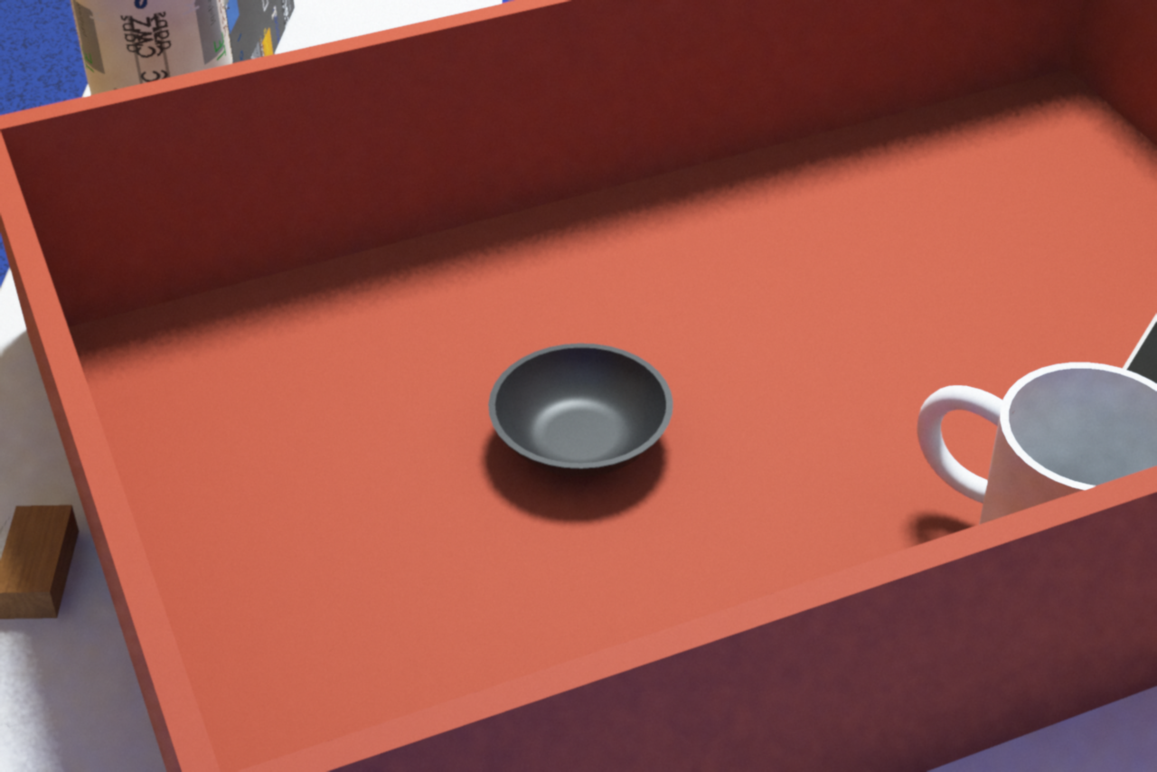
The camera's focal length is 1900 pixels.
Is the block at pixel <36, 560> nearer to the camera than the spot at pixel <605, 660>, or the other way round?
The spot at pixel <605, 660>
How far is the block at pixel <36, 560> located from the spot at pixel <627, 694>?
0.296 m
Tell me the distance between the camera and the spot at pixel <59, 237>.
0.885 m
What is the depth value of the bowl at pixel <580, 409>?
0.866 m
